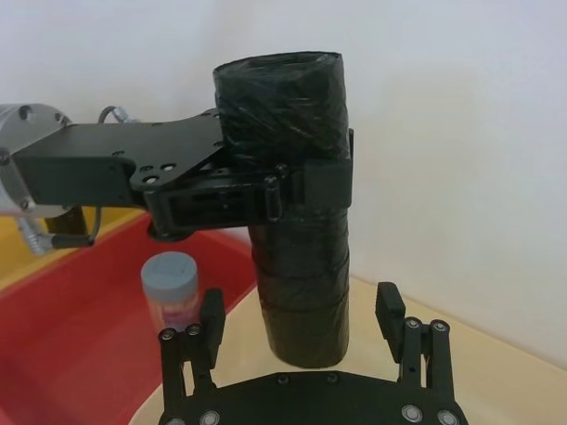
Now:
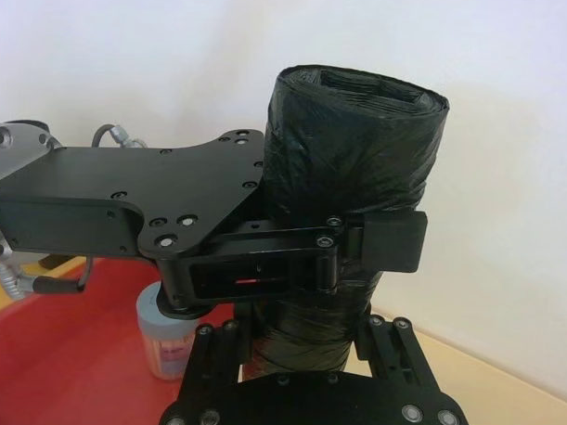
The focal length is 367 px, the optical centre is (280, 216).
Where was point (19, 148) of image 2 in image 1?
[40, 123]
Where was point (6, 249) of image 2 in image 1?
[31, 203]
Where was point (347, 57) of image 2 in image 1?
[318, 45]
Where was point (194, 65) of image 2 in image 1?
[186, 57]
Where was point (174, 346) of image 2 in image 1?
[175, 310]
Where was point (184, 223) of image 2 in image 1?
[165, 169]
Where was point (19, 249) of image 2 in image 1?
[41, 202]
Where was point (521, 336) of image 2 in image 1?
[485, 292]
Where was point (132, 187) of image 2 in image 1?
[128, 148]
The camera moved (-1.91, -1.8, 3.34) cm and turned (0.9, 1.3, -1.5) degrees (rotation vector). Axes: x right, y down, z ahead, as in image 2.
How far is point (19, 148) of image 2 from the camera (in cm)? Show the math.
In image 1: (40, 123)
Lens distortion: small
Without the rotation = (40, 123) rotated by (-0.9, -1.3, 1.5) degrees = (31, 121)
Parallax in y = 121 - 148 = -27 px
Pixels from centre = 121 - 216 = -95 px
Depth = (focal length * move down - pixels from centre * move ahead) / parallax = (367 * (-1.8) - (-95) * 3.34) / (-27) = (-660.6 - (-317.3)) / (-27) = -343.3 / (-27) = 12.7 cm
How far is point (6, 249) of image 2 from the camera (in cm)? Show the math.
In image 1: (31, 203)
Lens distortion: small
Without the rotation = (31, 203) rotated by (-0.9, -1.3, 1.5) degrees = (19, 202)
Parallax in y = 202 - 249 = -47 px
Pixels from centre = 202 - 216 = -14 px
Depth = (focal length * move down - pixels from centre * move ahead) / parallax = (367 * (-1.8) - (-14) * 3.34) / (-47) = (-660.6 - (-46.76)) / (-47) = -613.84 / (-47) = 13.1 cm
